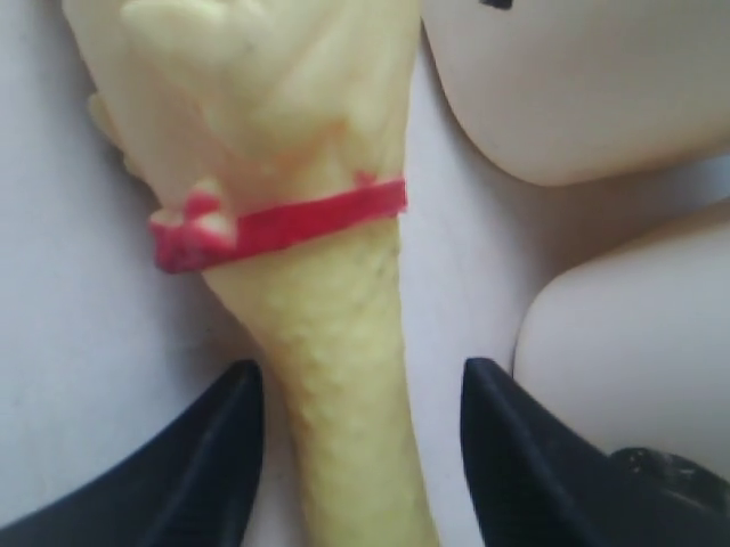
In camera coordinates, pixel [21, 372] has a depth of 114 mm.
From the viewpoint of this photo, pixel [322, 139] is 86 mm away.
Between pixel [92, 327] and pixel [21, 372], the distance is 16 mm.
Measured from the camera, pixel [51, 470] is 113 mm away.
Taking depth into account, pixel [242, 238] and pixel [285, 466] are 68 mm apart.
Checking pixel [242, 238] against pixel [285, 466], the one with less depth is pixel [242, 238].
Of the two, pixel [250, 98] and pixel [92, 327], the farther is pixel [92, 327].
